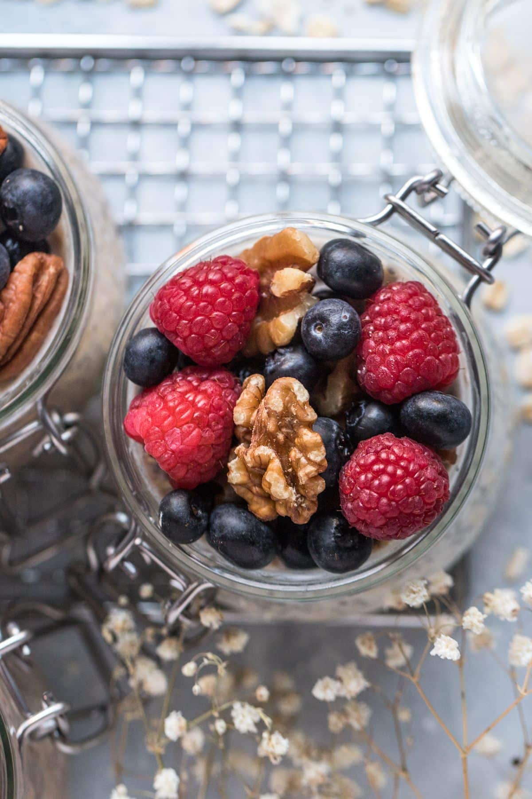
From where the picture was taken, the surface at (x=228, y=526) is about 24.7 cm away.
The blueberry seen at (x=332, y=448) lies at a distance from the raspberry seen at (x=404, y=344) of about 2.6 cm.
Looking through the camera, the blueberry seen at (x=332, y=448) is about 24.5 cm away.
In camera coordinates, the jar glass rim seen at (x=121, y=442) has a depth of 27.4 cm.
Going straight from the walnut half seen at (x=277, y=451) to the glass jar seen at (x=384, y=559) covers 4.0 cm.
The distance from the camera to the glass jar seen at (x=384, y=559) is 26.5 cm.
